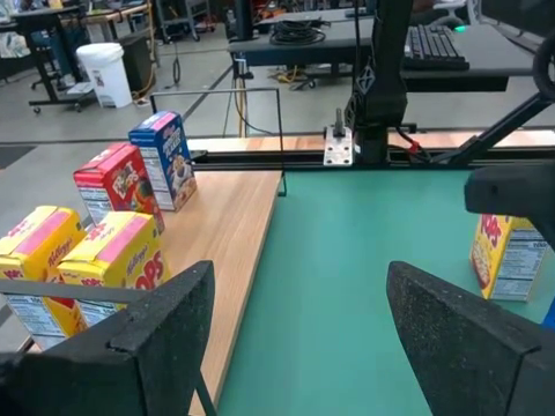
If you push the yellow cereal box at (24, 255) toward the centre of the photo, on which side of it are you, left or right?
left
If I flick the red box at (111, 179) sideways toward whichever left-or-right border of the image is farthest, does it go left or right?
right
